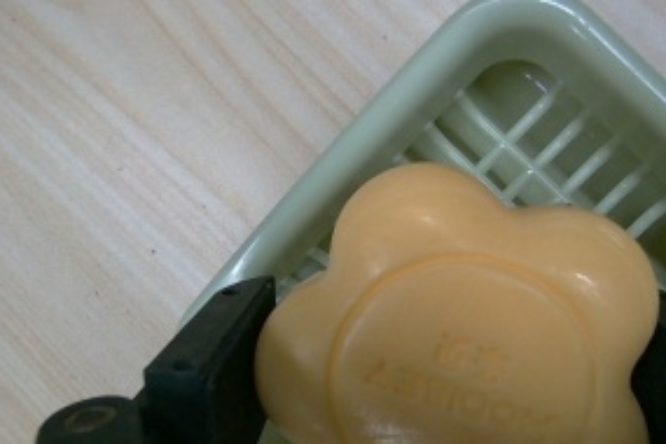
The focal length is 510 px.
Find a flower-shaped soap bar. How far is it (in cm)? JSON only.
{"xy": [447, 354], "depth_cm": 7.0}
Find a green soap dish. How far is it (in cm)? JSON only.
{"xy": [524, 99], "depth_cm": 11.6}
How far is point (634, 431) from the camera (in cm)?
7.6
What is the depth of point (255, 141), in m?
0.14
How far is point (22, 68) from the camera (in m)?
0.15
